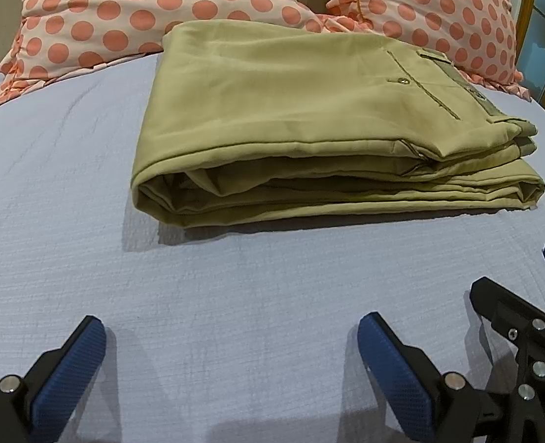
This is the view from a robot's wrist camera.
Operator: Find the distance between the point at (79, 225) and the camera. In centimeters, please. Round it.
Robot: 14 centimeters
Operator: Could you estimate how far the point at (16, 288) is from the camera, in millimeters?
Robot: 110 millimeters
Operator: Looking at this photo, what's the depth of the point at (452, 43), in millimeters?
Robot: 351 millimeters
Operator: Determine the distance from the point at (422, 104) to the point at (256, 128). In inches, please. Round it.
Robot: 6 inches
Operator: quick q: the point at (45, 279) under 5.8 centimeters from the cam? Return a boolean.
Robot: false
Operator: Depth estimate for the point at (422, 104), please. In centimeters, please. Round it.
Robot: 21 centimeters
